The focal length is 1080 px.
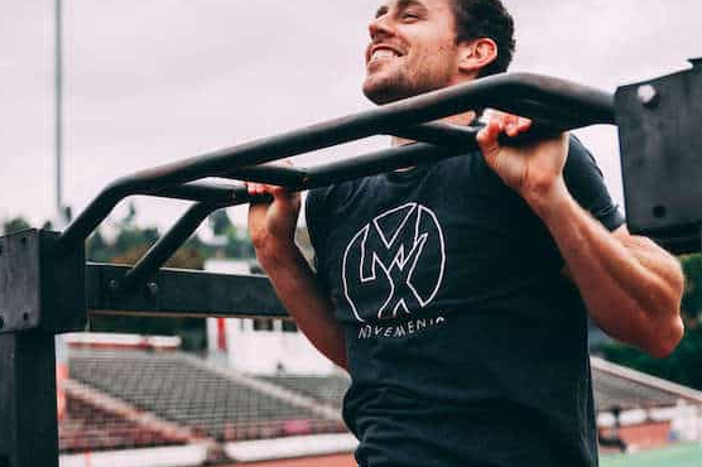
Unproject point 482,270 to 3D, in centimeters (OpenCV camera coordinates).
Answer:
(18, 5, 149)

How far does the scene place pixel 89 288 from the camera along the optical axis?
1865 millimetres

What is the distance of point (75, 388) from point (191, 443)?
3.30m

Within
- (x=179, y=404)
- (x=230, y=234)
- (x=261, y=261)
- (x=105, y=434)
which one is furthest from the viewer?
(x=230, y=234)

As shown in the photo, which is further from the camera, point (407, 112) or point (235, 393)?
point (235, 393)

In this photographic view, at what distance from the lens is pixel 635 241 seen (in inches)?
53.6

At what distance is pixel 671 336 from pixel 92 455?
17933 millimetres

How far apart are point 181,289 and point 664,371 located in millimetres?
42591

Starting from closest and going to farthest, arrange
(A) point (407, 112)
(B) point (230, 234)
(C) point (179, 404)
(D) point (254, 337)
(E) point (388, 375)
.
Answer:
(A) point (407, 112) → (E) point (388, 375) → (C) point (179, 404) → (D) point (254, 337) → (B) point (230, 234)

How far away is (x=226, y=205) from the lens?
1.93 m

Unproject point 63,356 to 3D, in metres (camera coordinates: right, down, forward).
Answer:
(-2.48, 1.06, 9.45)

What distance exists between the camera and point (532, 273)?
1.49 metres

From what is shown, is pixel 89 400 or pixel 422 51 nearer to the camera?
pixel 422 51

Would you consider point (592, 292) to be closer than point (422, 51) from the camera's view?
Yes

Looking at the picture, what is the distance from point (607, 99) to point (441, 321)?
475mm

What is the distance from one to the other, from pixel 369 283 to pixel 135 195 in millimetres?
386

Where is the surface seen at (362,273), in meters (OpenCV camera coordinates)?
(0.02, 0.06, 1.66)

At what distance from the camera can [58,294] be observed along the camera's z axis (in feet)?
5.79

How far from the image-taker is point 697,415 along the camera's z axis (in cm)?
2881

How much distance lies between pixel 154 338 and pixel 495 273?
28.9 m

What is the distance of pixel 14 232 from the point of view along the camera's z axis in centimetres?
180

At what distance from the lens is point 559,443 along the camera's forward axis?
145 cm

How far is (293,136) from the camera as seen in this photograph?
137 centimetres
